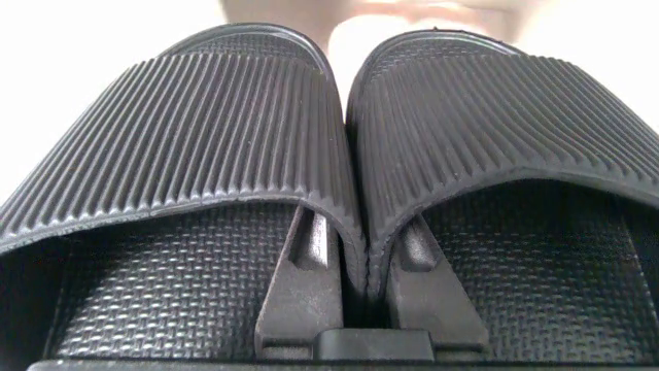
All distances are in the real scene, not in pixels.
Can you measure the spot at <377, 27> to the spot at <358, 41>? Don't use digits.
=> Three centimetres.
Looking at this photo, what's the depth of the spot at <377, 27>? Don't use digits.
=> Forty-two centimetres.
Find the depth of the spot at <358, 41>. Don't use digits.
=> Forty-two centimetres.
